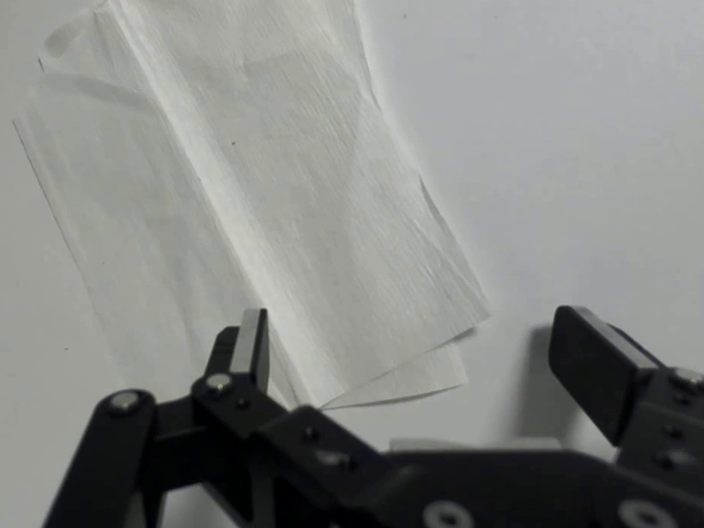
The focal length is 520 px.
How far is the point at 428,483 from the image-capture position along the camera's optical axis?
79 millimetres

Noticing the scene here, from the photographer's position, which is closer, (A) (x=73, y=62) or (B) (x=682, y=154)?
(B) (x=682, y=154)

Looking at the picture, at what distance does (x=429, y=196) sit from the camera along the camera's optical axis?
17.9 cm

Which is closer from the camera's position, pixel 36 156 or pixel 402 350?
pixel 402 350

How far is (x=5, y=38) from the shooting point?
0.252m

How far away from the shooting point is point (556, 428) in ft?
0.545

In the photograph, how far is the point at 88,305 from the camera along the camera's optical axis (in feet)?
0.753

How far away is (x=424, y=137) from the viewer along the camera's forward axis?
18.0 cm

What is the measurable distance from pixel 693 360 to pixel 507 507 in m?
0.107

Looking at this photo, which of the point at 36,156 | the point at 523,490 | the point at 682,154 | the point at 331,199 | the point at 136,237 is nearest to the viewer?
the point at 523,490

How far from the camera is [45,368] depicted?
238 millimetres

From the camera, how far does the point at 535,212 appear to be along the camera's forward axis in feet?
0.554

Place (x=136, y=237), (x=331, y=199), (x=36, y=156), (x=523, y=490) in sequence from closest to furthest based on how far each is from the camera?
(x=523, y=490), (x=331, y=199), (x=136, y=237), (x=36, y=156)

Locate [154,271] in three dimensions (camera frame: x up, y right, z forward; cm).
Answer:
(-0.3, -8.5, 21.6)

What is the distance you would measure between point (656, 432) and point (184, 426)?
88mm

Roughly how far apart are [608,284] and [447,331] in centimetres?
4.9

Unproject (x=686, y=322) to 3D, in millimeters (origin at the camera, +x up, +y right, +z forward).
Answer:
(-16, 93, 156)

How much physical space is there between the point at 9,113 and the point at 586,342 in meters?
0.278

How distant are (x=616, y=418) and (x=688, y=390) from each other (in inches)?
0.80

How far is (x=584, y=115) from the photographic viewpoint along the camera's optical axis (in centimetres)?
16.5

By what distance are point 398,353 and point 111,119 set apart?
164 millimetres

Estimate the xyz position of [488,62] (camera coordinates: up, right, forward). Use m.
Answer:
(0.066, 0.044, 0.174)
